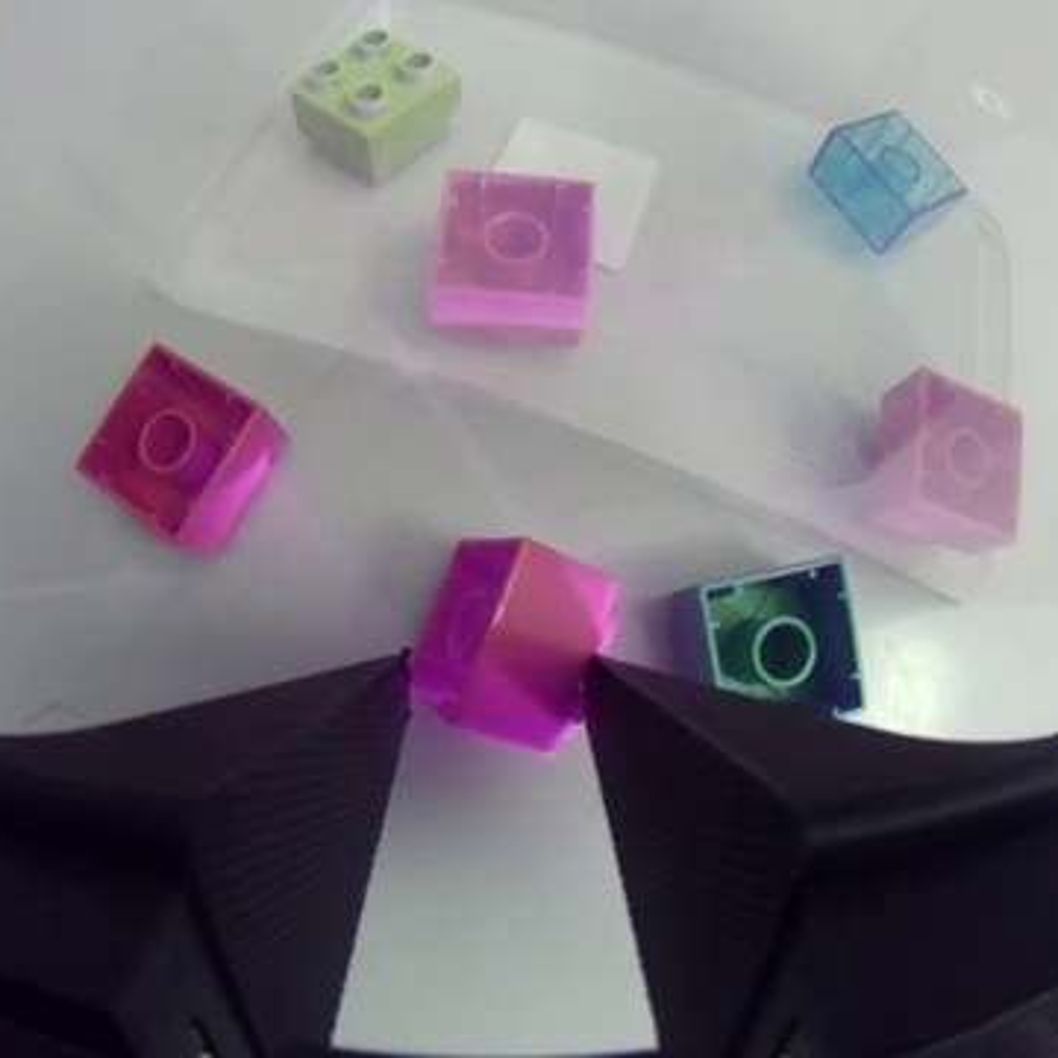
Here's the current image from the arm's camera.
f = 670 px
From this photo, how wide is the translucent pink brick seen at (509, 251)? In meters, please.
0.032 m.
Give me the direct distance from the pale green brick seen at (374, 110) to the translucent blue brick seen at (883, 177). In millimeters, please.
126 mm.
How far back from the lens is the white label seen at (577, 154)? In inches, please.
6.3 in.
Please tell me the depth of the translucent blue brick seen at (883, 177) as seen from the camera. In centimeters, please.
13.5 cm.
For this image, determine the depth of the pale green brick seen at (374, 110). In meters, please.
0.137 m.
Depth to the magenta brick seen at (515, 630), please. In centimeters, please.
10.9 cm.
